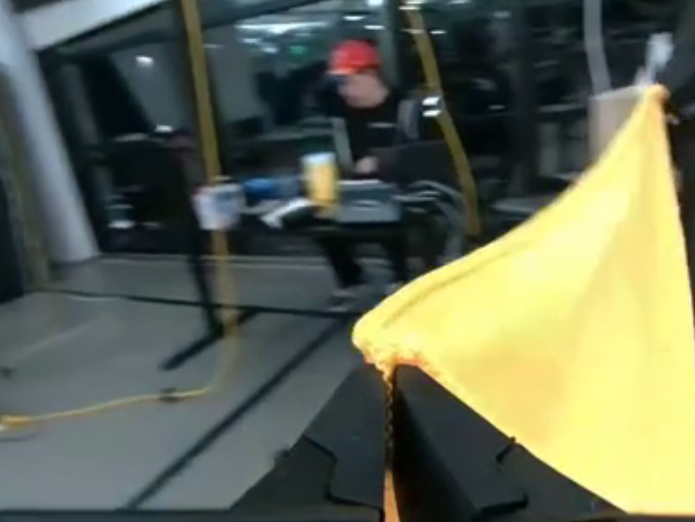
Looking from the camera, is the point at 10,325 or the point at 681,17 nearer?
the point at 681,17

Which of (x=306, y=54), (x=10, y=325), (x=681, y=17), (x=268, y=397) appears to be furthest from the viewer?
(x=10, y=325)

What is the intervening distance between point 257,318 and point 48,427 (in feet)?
4.019

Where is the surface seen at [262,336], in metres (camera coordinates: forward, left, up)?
(3.213, 0.461, -0.412)

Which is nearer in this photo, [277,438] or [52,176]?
[277,438]

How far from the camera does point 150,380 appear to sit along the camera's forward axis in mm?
2905

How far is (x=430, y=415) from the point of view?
81 millimetres

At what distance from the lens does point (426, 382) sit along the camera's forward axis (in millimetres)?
93

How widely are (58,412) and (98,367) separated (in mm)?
407

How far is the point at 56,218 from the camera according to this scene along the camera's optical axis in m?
4.231

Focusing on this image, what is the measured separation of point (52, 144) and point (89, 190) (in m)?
0.388

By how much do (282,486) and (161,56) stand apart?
4.038 meters

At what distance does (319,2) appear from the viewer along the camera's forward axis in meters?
3.110

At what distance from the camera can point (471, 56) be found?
2814 mm

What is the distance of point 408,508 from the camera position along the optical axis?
86 millimetres

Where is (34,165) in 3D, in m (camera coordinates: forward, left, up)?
(4.070, 2.146, 0.653)

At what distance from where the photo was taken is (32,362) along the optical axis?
10.852 feet

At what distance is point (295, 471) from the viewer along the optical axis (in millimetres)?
65

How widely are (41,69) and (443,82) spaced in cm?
281.7

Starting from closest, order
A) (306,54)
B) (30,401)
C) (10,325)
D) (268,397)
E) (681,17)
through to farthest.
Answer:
(681,17) < (268,397) < (30,401) < (306,54) < (10,325)

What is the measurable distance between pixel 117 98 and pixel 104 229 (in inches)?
39.32

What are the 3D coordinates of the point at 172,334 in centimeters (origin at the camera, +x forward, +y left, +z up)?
(336.6, 99.9, -42.2)

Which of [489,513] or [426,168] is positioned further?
[426,168]
